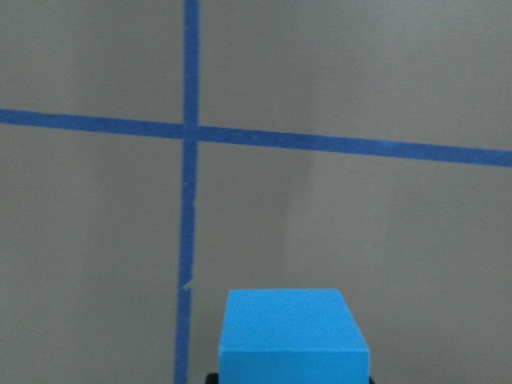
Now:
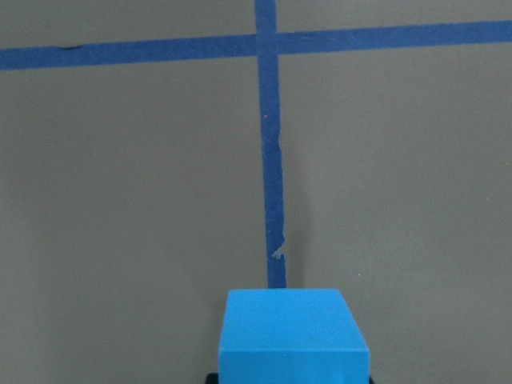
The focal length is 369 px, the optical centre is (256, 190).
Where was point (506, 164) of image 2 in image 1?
[363, 245]
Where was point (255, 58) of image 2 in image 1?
[181, 141]
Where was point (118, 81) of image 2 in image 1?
[81, 143]
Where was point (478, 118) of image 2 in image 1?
[344, 207]
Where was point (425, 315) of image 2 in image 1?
hidden
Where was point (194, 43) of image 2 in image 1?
[138, 124]
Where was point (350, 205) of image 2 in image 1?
[242, 258]
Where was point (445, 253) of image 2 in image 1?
hidden
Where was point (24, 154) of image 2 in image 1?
[8, 185]
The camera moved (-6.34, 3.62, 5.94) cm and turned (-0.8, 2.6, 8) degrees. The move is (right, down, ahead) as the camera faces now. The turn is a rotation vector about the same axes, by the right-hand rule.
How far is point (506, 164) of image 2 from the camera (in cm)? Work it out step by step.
In image 1: (363, 245)
Lens distortion: small
Corrected for the turn = (363, 245) rotated by (0.8, -2.6, -8) degrees = (351, 225)
Disparity in x = 351 - 506 = -155 px
Pixels from centre = 351 - 256 = 95 px
Depth = (focal length * move right - pixels from centre * move ahead) / disparity = (369 * (-6.34) - 95 * 5.94) / (-155) = (-2339.46 - 564.3) / (-155) = -2903.76 / (-155) = 18.7 cm
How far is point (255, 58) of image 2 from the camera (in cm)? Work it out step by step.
In image 1: (181, 141)
Lens distortion: small
Corrected for the turn = (181, 141) rotated by (0.8, -2.6, -8) degrees = (157, 147)
Disparity in x = 157 - 255 = -98 px
Pixels from centre = 157 - 256 = -99 px
Depth = (focal length * move right - pixels from centre * move ahead) / disparity = (369 * (-6.34) - (-99) * 5.94) / (-98) = (-2339.46 - (-588.06)) / (-98) = -1751.4 / (-98) = 17.9 cm
